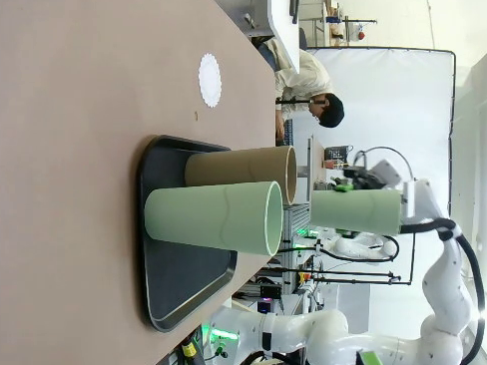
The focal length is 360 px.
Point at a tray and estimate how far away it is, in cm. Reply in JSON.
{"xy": [180, 274], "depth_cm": 54.0}
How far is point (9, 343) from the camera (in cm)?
22.5
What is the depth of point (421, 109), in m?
3.053
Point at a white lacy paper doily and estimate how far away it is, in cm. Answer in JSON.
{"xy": [209, 68], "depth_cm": 58.1}
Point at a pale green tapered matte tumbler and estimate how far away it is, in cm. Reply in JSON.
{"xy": [238, 217], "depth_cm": 37.0}
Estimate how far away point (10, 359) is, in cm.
22.4
